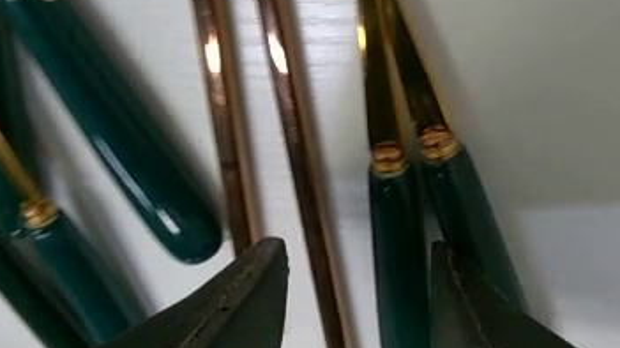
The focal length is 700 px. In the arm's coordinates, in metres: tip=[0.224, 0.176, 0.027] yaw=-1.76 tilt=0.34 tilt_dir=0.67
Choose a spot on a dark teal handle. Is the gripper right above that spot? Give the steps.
Dark teal handle: at (396, 207)
Going straight down, the gripper lands at: (366, 231)
Gap right in the image ≈ 0.008 m
Gap up in the image ≈ 0.009 m
Image right, in the arm's axes = (cos(yaw), sin(yaw)) = (cos(-1.76), sin(-1.76)) = (-0.188, -0.982)
Image up, in the arm's axes = (-sin(yaw), cos(yaw)) = (0.982, -0.188)
Move = gap right × image right + gap up × image up = 0.008 × (-0.188, -0.982) + 0.009 × (0.982, -0.188) = (0.007, -0.010) m
New position = tip + move = (0.224, 0.176) + (0.007, -0.010) = (0.231, 0.166) m
Length of the move = √(0.007² + (-0.010)²) = 0.012 m
Lined up (within 0.02 m)? 0.012 < 0.02, so yes
